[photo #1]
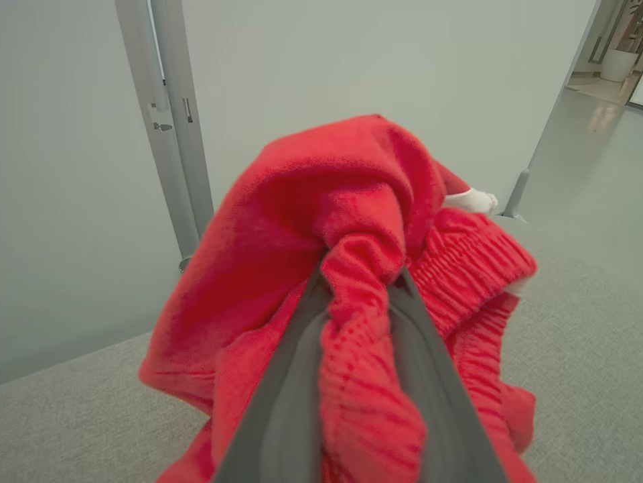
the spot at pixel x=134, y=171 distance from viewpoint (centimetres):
49
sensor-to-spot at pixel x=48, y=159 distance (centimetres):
43
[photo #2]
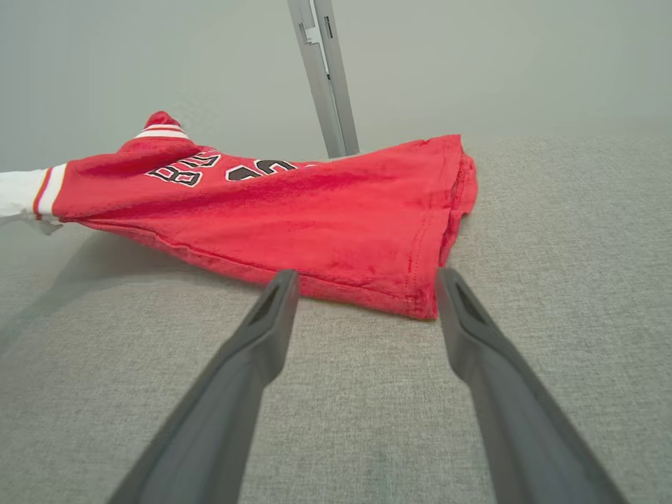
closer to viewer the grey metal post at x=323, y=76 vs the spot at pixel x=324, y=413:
spot at pixel x=324, y=413
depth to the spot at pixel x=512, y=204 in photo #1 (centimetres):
107
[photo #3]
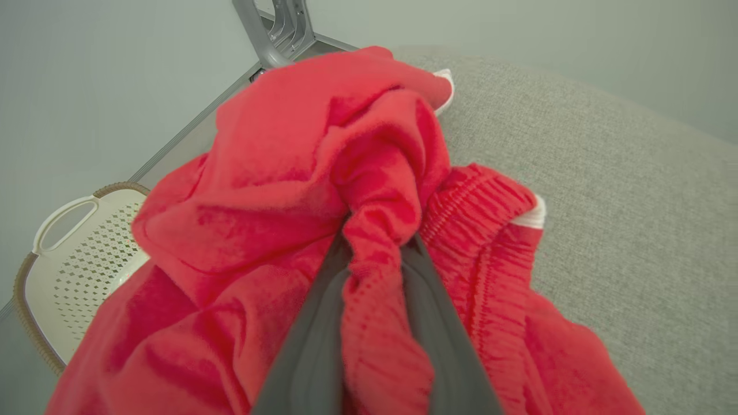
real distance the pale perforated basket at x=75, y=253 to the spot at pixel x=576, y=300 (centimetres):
67
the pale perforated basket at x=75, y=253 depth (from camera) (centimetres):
45
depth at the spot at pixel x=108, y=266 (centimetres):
50
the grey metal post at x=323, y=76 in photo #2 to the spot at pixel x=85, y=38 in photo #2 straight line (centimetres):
48
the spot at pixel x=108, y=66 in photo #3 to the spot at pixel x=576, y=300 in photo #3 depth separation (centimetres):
27
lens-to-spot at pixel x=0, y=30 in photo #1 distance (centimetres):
34
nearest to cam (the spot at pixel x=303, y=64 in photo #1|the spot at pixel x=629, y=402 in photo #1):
spot at pixel x=629, y=402 in photo #1
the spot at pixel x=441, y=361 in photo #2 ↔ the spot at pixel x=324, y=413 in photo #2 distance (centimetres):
7
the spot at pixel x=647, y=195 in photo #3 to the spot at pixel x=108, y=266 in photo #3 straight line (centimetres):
74
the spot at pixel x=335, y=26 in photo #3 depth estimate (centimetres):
67
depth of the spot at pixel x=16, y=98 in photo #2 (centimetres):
78
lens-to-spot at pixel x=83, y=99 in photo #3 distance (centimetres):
41
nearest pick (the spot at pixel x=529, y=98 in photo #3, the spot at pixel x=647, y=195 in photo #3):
spot at pixel x=647, y=195 in photo #3
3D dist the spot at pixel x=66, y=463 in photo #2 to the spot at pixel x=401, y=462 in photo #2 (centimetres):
18
